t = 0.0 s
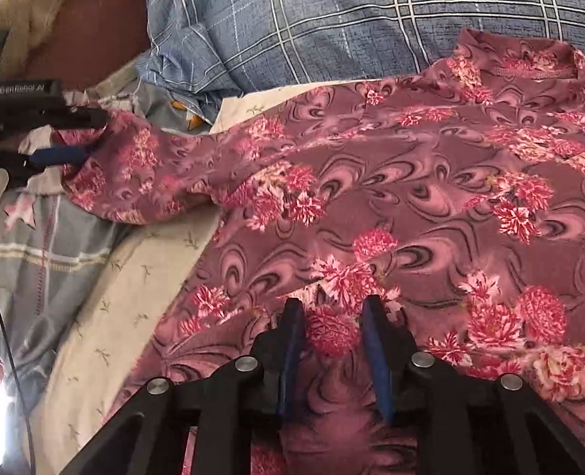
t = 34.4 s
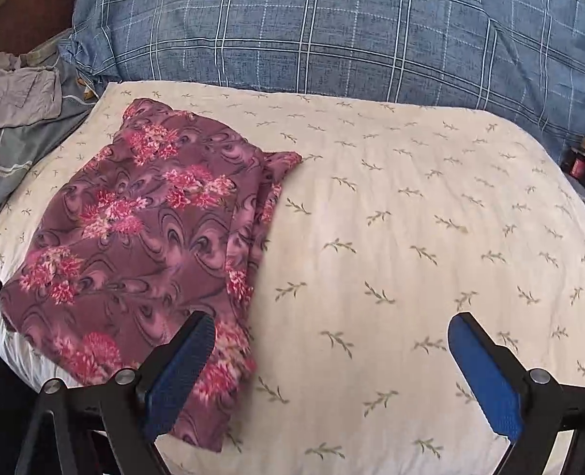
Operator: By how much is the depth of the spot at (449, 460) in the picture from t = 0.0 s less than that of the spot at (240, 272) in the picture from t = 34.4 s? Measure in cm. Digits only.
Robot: 18.2
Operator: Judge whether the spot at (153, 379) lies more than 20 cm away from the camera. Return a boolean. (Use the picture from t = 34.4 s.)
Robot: false
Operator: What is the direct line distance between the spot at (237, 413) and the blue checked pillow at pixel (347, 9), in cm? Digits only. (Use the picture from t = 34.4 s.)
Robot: 50.7
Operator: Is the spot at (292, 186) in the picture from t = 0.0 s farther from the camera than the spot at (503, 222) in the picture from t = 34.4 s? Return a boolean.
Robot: false
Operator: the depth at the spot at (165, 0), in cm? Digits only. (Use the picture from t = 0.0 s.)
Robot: 33.2
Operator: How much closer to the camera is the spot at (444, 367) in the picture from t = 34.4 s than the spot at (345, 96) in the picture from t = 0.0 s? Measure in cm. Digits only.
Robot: 7.7
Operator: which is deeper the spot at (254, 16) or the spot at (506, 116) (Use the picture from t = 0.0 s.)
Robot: spot at (254, 16)
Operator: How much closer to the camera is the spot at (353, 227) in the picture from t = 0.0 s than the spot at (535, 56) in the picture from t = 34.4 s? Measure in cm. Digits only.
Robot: 14.3
